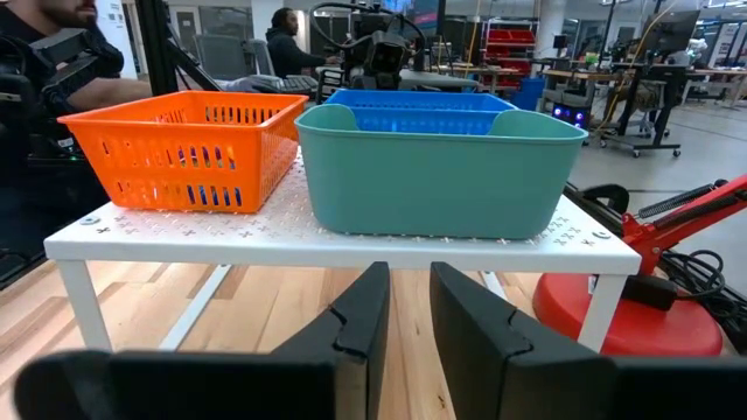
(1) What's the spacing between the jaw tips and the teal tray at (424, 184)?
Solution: Around 9.3 cm, I'd say.
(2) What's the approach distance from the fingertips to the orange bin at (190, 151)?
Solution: About 11.6 cm along the axis.
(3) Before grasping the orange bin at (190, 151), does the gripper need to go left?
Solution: Yes.
